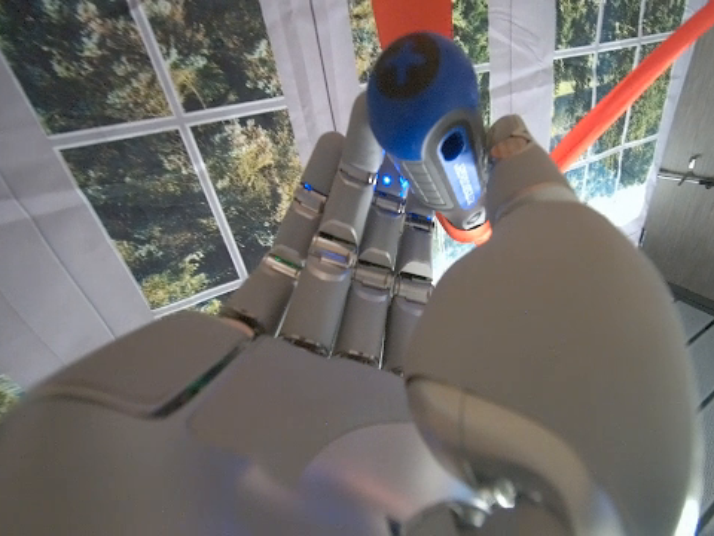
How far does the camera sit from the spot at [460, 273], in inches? roughly 2.4 in
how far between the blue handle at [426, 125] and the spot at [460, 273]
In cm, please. roughly 4.3 cm
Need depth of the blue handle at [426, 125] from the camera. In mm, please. roughly 85 mm
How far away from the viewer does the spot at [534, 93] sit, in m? roughly 0.568 m
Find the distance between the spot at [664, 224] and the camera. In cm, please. roughly 161.6 cm
